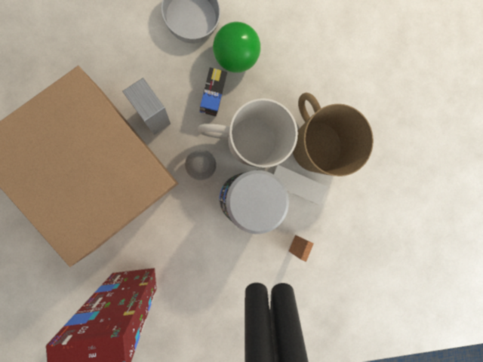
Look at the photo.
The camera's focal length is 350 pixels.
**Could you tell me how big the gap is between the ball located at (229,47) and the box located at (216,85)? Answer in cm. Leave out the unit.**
0.5

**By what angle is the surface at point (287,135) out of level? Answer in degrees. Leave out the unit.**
86

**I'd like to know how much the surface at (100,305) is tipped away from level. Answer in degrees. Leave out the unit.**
90

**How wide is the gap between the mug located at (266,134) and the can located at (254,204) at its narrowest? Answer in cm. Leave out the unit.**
0.5

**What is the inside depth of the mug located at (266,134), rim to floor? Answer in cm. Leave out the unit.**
8.0

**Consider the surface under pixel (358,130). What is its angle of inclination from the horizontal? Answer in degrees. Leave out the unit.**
84

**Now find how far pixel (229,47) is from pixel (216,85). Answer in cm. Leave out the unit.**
5.1

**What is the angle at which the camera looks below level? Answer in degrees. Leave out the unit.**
82

